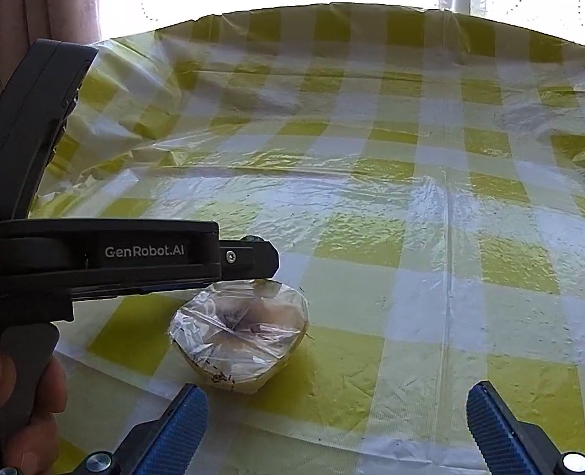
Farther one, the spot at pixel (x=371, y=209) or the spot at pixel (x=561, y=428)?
the spot at pixel (x=371, y=209)
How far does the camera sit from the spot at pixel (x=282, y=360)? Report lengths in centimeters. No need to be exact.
about 15 cm
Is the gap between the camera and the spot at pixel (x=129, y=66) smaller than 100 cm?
yes
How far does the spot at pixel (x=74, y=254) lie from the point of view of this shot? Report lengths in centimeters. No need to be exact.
about 10 cm
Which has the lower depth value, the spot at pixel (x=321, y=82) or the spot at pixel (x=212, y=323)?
the spot at pixel (x=212, y=323)
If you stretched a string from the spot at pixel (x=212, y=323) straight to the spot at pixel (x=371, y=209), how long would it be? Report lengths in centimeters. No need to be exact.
about 17 cm
